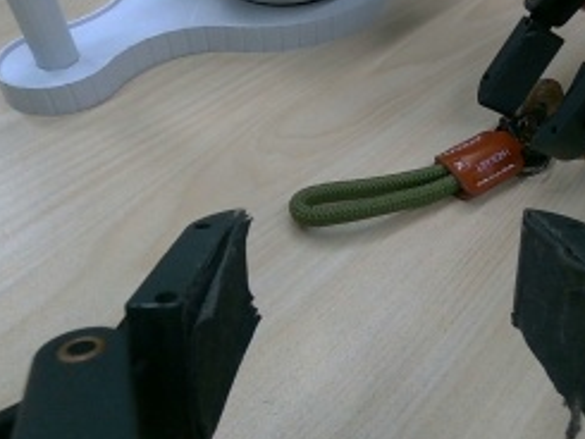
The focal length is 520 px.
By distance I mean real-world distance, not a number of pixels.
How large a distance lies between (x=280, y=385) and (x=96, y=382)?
0.347 ft

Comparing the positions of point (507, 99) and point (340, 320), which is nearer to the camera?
point (340, 320)

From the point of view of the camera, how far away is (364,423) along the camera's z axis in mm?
153

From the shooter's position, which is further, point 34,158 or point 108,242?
point 34,158

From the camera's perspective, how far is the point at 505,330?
17.0 centimetres

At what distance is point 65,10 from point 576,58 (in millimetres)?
306

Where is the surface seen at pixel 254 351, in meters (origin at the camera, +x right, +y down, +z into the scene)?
(-0.012, 0.043, 0.170)

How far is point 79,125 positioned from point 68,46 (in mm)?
41

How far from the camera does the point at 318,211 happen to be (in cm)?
19.5

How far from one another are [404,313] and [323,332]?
0.095 feet

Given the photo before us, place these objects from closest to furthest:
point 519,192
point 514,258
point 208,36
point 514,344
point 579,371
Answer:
point 579,371
point 514,344
point 514,258
point 519,192
point 208,36

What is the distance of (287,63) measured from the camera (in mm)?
280

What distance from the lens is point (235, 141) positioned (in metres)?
0.239

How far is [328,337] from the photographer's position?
172 millimetres

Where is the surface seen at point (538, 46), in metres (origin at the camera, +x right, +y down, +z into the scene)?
(0.105, -0.074, 0.209)

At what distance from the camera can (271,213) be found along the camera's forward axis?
0.688 feet

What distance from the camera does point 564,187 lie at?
0.212m

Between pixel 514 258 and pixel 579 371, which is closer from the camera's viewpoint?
pixel 579 371

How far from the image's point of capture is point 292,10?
0.291 m

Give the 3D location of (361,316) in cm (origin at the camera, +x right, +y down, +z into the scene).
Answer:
(2.4, 3.3, 17.7)

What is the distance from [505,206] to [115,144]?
173mm

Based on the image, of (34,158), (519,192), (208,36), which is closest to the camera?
(519,192)

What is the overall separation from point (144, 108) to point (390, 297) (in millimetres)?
155
